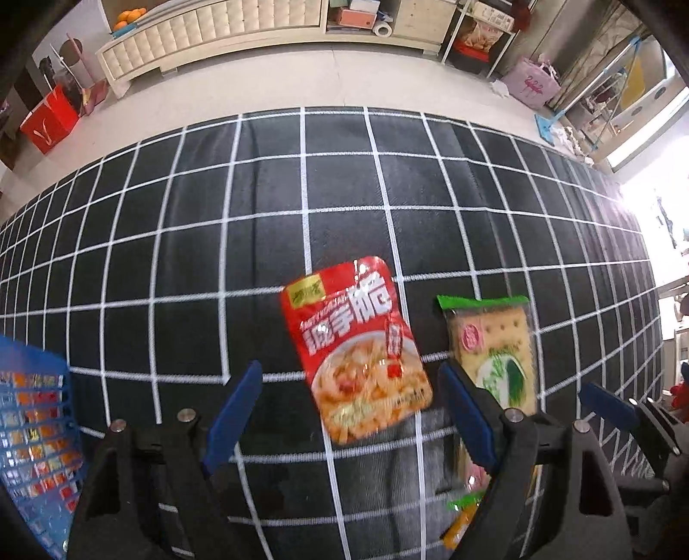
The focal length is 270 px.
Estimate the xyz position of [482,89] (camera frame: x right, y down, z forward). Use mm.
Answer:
(653, -972, 887)

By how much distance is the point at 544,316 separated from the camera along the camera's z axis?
15.8 centimetres

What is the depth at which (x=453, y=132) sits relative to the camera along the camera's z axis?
7.49 inches

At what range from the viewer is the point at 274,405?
0.128 meters

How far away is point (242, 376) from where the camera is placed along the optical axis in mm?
92

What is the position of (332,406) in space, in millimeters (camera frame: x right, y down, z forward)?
(-8, 61, 128)

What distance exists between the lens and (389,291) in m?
0.146

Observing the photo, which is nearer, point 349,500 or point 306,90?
point 349,500

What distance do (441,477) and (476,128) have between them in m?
0.287

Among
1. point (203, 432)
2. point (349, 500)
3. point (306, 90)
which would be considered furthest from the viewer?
point (306, 90)

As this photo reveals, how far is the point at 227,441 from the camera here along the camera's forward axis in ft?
0.231

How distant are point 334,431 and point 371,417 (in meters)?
0.021

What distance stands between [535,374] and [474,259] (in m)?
0.096

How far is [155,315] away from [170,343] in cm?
2.1

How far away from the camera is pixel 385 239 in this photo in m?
0.157

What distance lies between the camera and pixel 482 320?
0.138m

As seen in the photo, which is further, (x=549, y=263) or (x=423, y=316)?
(x=549, y=263)

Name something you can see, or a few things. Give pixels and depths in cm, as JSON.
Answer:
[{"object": "red pouch", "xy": [359, 346], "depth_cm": 13.5}]
